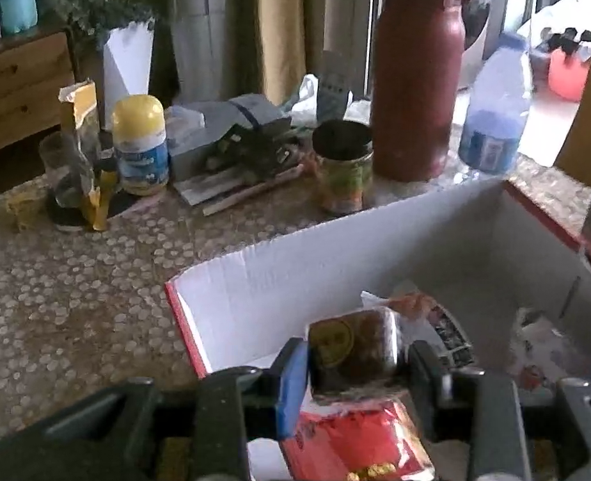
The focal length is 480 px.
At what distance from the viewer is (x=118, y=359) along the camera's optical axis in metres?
0.370

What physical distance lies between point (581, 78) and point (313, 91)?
1887mm

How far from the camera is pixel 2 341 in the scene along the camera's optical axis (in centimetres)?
38.3

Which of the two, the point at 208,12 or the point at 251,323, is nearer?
the point at 251,323

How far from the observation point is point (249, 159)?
0.548 meters

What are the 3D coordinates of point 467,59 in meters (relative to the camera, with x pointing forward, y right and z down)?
(1.940, 0.753, -0.818)

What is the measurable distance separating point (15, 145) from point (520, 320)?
1.840 m

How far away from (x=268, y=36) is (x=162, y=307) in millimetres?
1339

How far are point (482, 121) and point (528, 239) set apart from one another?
6.97 inches

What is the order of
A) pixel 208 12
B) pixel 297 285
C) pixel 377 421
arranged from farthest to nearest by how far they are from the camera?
pixel 208 12 → pixel 297 285 → pixel 377 421

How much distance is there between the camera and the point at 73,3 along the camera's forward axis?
137.1 centimetres

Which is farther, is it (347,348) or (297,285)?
(297,285)

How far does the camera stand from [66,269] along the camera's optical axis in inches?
17.83

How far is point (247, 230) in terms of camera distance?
1.610 ft

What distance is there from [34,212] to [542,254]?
1.810ft

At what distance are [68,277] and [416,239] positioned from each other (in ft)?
1.107

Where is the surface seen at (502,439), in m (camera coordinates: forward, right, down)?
(0.068, 0.033, 0.033)

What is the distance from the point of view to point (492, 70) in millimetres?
444

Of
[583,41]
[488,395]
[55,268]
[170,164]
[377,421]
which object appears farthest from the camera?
[583,41]

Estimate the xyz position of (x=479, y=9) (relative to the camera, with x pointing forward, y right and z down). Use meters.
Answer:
(1.775, 0.764, -1.004)

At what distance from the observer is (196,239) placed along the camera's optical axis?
0.481 metres

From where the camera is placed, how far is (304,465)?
0.824ft

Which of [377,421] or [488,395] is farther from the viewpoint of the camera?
[377,421]
